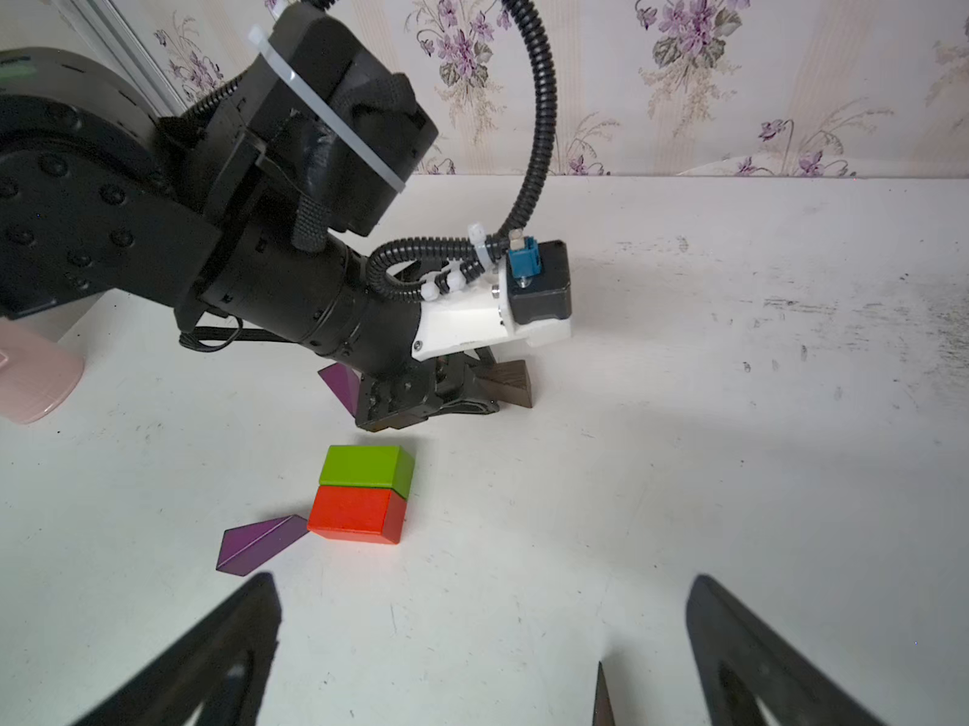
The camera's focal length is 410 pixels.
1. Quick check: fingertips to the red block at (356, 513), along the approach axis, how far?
5.9 inches
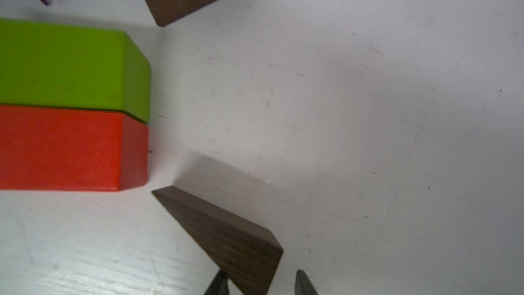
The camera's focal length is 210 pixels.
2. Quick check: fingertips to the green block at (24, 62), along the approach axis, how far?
0.8 inches
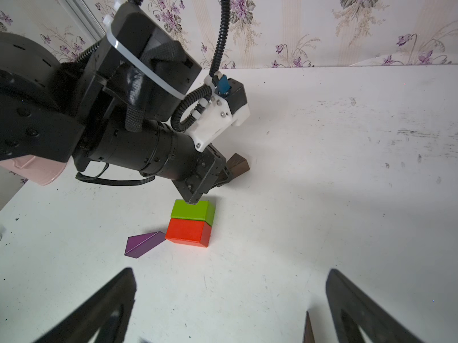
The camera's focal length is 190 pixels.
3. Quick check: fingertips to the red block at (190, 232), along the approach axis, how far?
5.8 inches
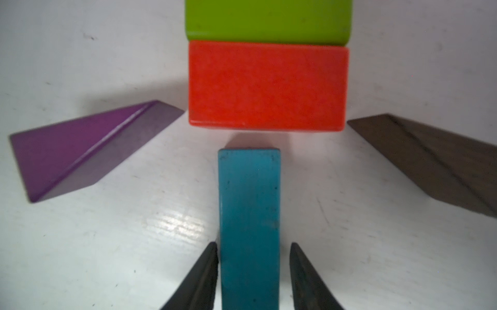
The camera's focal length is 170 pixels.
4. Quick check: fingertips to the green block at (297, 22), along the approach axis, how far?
0.6 inches
